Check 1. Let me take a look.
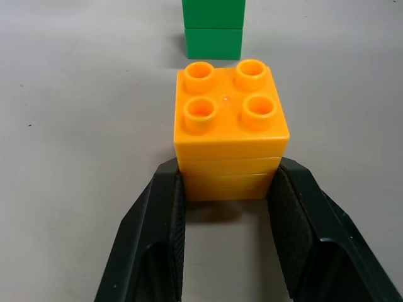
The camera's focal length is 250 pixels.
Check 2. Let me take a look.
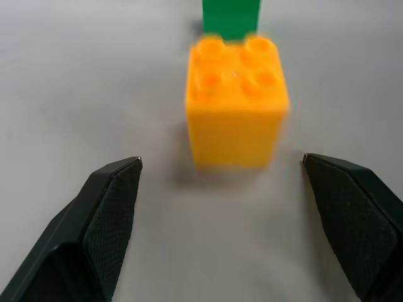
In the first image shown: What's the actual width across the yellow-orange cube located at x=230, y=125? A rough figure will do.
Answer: 3 centimeters
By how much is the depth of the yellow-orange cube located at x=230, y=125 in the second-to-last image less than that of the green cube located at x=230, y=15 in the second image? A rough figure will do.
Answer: 5 centimeters
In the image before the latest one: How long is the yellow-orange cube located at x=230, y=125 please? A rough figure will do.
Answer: 5 centimeters
